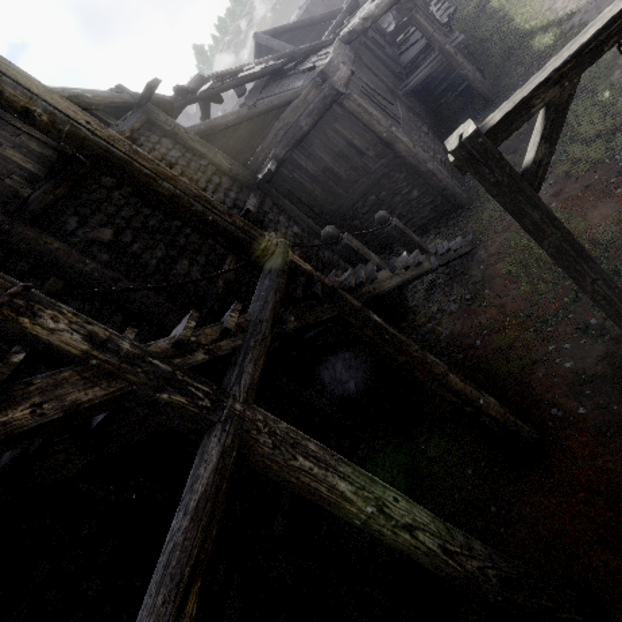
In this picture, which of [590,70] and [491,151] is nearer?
[491,151]

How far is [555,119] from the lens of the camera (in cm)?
360

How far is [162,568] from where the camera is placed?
254 centimetres

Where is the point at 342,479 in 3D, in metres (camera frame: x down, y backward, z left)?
(1.43, -3.70, -0.26)

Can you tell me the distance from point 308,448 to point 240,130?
11101 millimetres

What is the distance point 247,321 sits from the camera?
13.7 feet

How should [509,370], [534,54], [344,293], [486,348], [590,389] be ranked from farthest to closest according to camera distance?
[534,54] → [486,348] → [509,370] → [590,389] → [344,293]

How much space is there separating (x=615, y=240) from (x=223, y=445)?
8165mm

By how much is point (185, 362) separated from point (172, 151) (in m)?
6.78

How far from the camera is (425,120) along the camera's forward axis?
16.1m

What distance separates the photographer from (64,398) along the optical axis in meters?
2.70

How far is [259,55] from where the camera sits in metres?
23.4

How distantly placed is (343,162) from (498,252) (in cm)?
503

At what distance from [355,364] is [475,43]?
1850 cm

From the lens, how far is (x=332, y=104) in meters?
11.6

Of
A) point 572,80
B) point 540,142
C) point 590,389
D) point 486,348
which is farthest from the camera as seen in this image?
point 486,348

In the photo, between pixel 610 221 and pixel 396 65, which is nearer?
pixel 610 221

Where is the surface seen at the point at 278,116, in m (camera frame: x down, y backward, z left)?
(-5.50, -12.11, 0.93)

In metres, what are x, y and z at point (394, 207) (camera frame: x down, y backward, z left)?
(-3.13, -13.01, -2.51)

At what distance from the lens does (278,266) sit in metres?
4.91

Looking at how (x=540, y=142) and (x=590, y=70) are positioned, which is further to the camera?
(x=590, y=70)

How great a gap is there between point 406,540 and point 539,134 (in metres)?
3.73

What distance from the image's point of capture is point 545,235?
13.8ft
